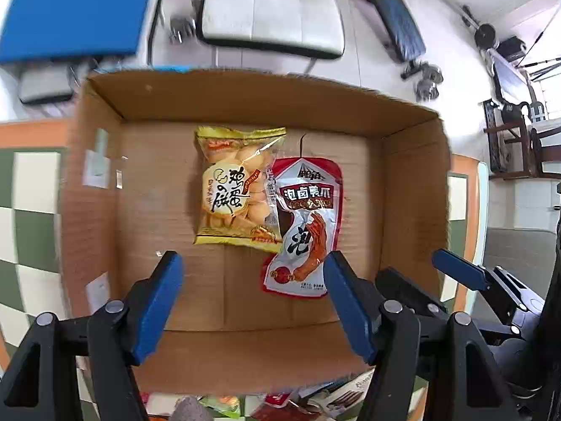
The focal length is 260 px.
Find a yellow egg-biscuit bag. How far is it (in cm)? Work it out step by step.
Location: (239, 210)
Edge pixels: (238, 244), (241, 131)
Size in pixels = √((241 − 238)² + (244 − 131)²) = 113 px
True size ≈ 10.6 cm
Depth = focal length × true size / size in pixels = 260 × 10.6 / 113 = 24.4 cm
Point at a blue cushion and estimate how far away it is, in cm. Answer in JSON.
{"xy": [70, 10], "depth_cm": 40.4}
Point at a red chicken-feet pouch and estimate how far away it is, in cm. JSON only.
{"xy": [309, 185], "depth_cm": 26.5}
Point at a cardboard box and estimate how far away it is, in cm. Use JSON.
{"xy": [232, 335], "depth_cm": 25.0}
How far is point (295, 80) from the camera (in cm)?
18.0
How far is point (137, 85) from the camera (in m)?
0.176
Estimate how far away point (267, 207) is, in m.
0.244
